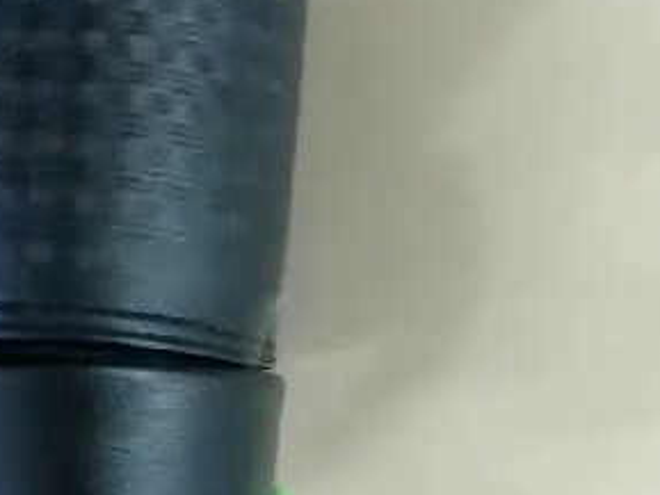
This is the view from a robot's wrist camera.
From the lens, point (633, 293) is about 0.22 meters away.
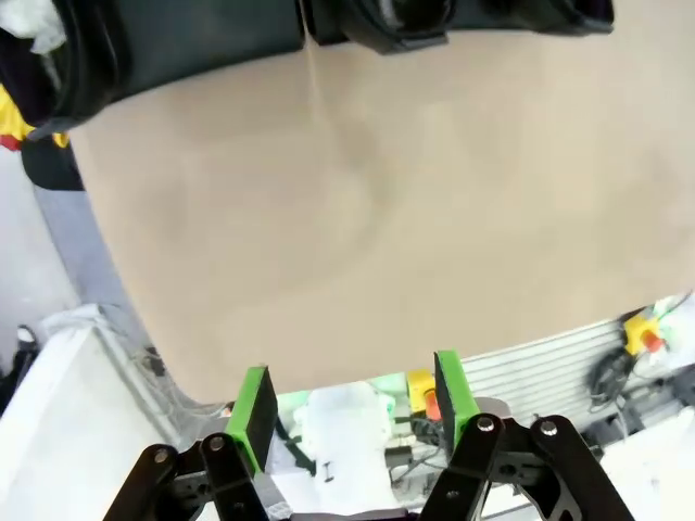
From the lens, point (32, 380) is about 1.17 meters away.
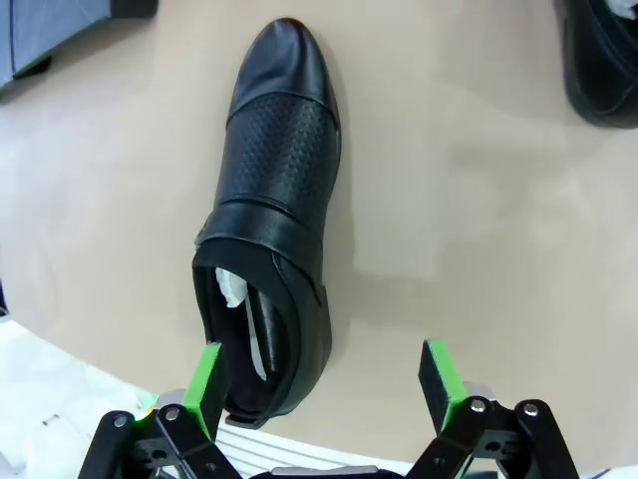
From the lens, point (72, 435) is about 0.44 meters away.
